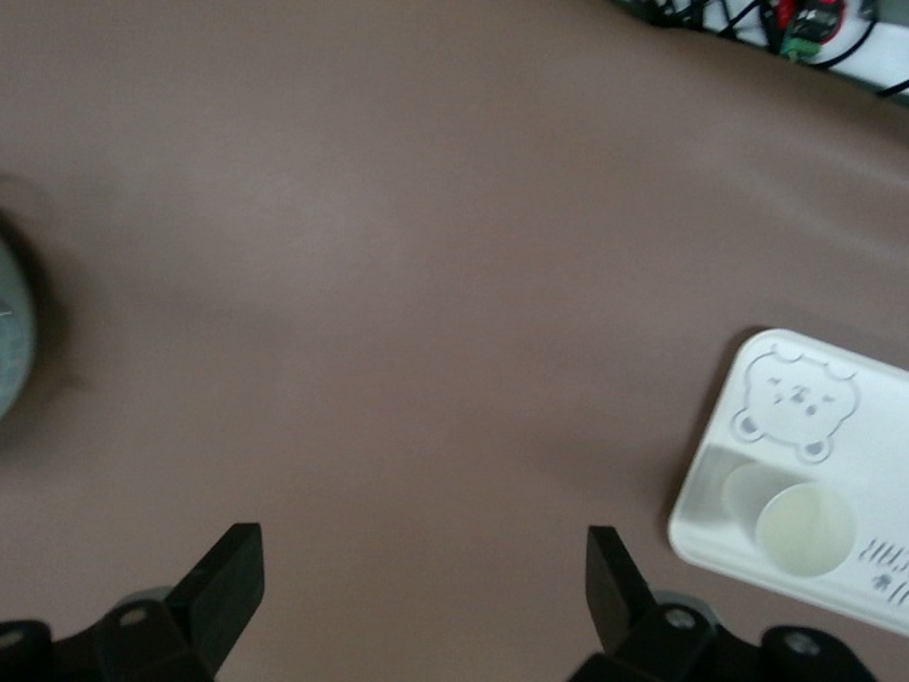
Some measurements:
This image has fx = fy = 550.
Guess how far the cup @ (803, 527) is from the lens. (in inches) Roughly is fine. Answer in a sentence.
In camera coordinates, the cup @ (803, 527) has a depth of 16 in.

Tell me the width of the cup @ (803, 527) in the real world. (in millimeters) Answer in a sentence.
The cup @ (803, 527) is roughly 66 mm across.

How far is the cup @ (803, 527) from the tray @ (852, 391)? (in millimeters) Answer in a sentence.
The estimated distance from the tray @ (852, 391) to the cup @ (803, 527) is 151 mm.

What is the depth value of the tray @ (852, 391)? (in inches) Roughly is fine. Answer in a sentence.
The distance from the camera to the tray @ (852, 391) is 19 in.

